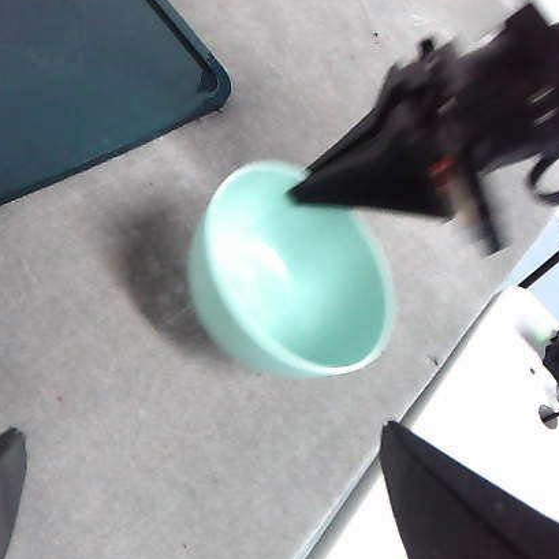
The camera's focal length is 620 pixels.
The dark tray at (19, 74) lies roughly 35 cm from the fingertips.
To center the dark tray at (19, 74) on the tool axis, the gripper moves 12 cm to the left and 6 cm up.
